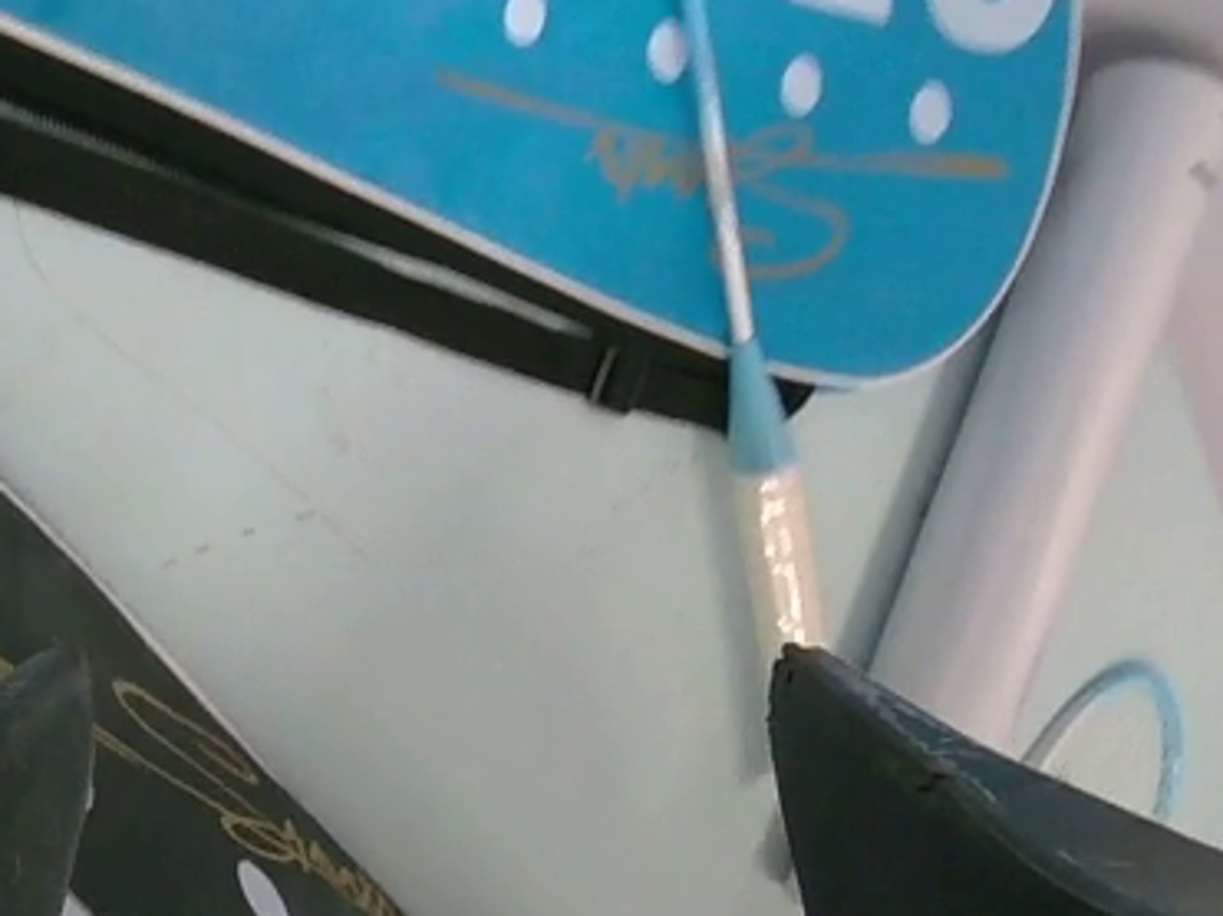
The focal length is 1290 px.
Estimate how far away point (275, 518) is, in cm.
38.4
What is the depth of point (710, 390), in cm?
47.0
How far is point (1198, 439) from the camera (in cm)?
72.3
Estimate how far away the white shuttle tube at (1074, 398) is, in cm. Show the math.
Physical span ≈ 6.4 cm
Edges: (984, 365), (1126, 417)
Span in pixels = √((1126 - 984)² + (417 - 365)²) = 151 px
Distance from the camera = focal length × physical span / span in pixels = 1290 × 6.4 / 151 = 54.7 cm
